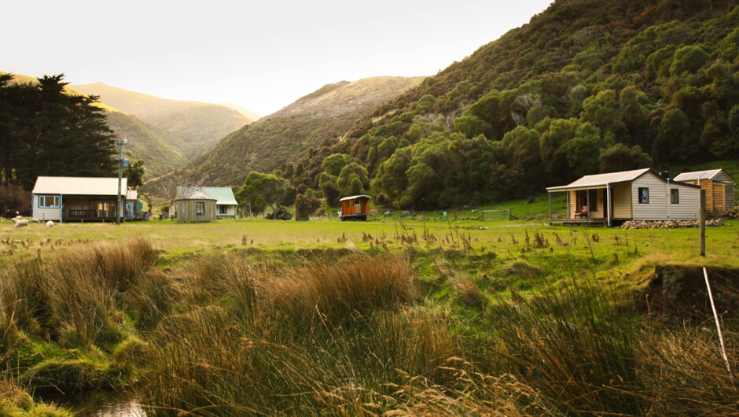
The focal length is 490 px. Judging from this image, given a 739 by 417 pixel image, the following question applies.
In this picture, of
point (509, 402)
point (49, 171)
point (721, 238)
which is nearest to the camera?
point (509, 402)

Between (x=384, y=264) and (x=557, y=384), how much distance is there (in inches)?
187

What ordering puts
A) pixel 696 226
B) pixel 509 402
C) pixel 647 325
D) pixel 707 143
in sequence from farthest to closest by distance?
pixel 707 143
pixel 696 226
pixel 647 325
pixel 509 402

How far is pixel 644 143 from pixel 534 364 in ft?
152

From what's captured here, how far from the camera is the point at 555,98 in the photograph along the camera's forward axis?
180ft

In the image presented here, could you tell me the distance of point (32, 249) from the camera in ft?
38.5

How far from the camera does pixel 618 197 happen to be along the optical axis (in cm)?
2525

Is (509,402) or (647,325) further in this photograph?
(647,325)

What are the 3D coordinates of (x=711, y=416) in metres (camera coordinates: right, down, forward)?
(1.71, 1.04, 2.43)

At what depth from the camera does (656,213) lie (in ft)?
81.8

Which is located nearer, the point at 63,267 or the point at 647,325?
the point at 647,325

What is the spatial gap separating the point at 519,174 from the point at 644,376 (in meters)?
41.4

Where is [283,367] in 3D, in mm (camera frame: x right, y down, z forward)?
(-756, 1398, 4281)

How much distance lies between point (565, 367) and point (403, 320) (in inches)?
90.0

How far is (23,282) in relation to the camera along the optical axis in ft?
28.4

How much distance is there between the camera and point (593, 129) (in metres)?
40.5

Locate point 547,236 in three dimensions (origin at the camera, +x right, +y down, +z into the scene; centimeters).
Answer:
(530, 83, 1452)

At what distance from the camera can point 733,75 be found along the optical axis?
39.2 metres

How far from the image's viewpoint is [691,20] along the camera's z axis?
59188mm

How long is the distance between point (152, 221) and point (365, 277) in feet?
130

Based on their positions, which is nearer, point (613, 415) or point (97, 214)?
point (613, 415)

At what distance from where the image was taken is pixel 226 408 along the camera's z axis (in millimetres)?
4047

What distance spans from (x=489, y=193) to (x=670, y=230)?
87.4ft
